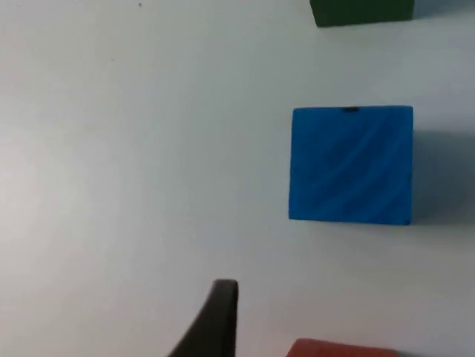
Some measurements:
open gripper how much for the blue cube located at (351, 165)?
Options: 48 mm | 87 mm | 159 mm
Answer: 48 mm
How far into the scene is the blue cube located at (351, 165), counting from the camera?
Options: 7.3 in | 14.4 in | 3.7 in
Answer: 7.3 in
